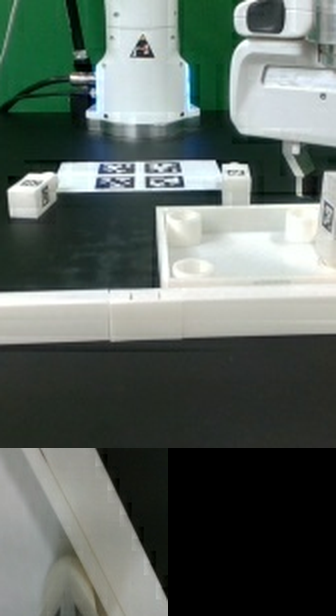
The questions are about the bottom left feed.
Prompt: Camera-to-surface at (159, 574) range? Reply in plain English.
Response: 15.6 centimeters or so.

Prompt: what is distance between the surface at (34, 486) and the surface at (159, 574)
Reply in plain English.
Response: roughly 8.6 centimeters

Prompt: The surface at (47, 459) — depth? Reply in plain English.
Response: Roughly 11.8 centimeters.

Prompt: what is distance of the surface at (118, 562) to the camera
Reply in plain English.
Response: Depth: 12.6 centimeters.

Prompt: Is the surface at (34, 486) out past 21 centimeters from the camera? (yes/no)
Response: No

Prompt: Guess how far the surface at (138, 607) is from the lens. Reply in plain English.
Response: Looks like 12.9 centimeters.

